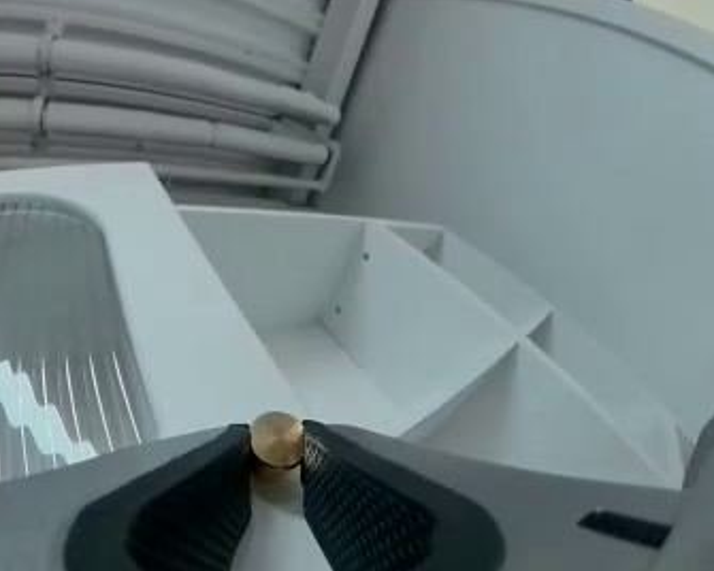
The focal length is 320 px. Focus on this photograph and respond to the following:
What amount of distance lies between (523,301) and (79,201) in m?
0.76

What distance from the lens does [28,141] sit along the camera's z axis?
1.598 feet

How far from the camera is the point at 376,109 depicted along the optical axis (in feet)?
3.96

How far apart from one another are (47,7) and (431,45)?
130.8cm

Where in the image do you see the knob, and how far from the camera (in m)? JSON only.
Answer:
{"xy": [276, 444], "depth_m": 0.098}

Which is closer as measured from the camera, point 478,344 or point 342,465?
point 342,465

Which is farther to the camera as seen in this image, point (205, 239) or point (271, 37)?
point (271, 37)

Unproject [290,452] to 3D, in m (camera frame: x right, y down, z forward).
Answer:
(-0.020, 0.056, 0.100)

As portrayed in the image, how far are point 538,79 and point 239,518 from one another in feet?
3.85

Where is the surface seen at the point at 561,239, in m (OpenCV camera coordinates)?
(0.583, -0.120, 0.888)

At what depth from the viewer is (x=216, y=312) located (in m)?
0.14

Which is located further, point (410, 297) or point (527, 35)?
point (527, 35)

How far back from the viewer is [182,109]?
868 millimetres

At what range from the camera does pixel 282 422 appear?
0.332 ft

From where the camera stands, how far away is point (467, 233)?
1.06 m

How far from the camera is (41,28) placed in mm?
503

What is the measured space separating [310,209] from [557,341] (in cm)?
111.4

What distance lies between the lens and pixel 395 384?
1.896ft
